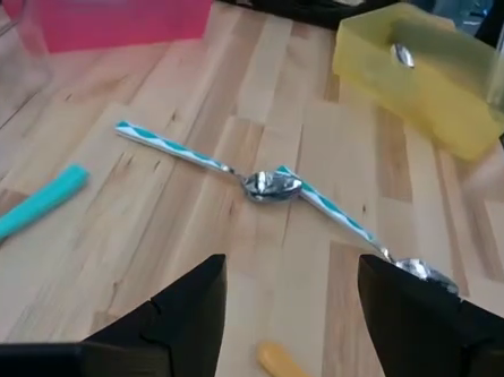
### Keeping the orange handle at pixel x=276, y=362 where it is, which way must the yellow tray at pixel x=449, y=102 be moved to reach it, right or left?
Left.

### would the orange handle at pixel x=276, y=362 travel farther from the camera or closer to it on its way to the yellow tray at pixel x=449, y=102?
Farther.

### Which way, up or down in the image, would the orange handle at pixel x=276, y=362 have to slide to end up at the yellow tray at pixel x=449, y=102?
Up.

